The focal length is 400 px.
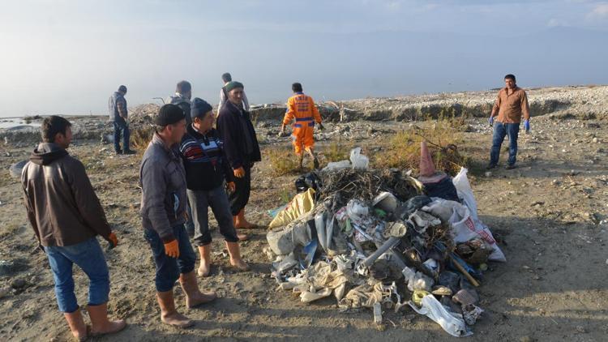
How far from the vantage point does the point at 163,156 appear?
2.84m

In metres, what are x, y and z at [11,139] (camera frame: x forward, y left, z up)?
(11.77, 8.61, 0.92)

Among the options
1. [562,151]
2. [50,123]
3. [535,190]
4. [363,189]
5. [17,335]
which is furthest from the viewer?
[562,151]

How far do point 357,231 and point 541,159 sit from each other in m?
4.94

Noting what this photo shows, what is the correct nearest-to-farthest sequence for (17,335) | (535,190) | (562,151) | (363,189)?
(17,335)
(363,189)
(535,190)
(562,151)

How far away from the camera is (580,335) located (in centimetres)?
299

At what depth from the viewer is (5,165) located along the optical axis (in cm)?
878

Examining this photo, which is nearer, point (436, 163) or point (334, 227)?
point (334, 227)

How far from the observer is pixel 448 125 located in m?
8.18

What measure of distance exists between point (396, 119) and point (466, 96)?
11.7 ft

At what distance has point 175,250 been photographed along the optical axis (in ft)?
9.29

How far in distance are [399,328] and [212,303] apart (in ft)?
5.26

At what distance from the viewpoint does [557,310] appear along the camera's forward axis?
3.27 meters

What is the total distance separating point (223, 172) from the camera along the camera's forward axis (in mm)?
3799

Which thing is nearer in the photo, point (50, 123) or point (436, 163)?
point (50, 123)

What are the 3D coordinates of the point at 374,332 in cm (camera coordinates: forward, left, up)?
(311, -55, -126)

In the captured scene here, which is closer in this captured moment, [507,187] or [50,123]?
[50,123]

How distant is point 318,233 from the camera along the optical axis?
3973 millimetres

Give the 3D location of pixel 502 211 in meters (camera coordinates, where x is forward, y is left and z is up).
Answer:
(5.11, -2.54, -0.52)

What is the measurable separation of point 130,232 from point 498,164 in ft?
19.7

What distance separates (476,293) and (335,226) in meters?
1.39

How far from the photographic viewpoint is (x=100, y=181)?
7.25 metres

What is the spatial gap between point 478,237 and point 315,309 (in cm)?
179
